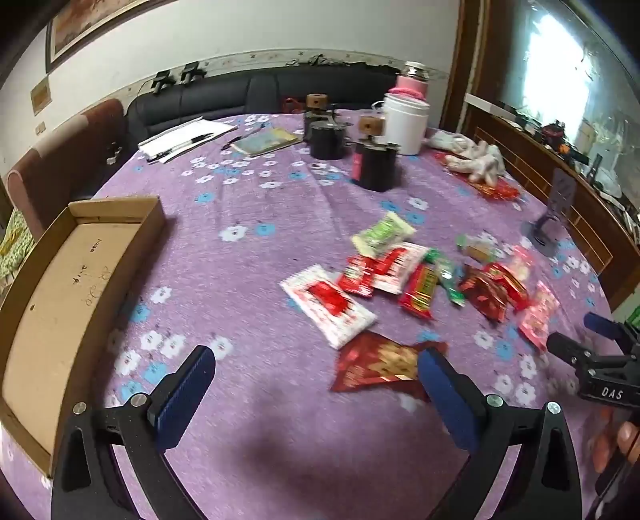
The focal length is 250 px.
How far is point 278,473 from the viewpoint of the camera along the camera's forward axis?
11.1 centimetres

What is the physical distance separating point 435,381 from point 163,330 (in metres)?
0.188

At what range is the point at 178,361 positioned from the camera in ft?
0.496

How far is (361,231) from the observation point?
0.801ft

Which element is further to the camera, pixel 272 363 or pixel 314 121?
pixel 314 121

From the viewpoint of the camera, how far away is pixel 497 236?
0.262m

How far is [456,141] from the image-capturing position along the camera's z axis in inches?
14.88

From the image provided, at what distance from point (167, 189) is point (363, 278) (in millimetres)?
300

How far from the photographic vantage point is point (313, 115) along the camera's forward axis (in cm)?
36.1

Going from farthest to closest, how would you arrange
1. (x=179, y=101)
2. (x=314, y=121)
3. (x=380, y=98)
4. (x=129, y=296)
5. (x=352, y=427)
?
(x=380, y=98)
(x=179, y=101)
(x=314, y=121)
(x=129, y=296)
(x=352, y=427)

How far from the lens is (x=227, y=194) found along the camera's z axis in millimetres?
281

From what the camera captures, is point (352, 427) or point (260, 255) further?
point (260, 255)

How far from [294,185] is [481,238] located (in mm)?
246

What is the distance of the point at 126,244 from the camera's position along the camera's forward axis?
0.720 ft

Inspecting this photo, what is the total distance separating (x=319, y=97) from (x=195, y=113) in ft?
3.676

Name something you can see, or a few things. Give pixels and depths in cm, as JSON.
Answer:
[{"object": "dark sofa", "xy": [208, 96], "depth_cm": 97.7}, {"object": "notebook", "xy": [268, 141], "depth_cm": 38.6}]

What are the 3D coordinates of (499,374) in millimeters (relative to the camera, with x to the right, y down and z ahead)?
(152, 82, 150)

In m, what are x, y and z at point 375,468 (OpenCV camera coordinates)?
(0.036, 0.119, 0.114)
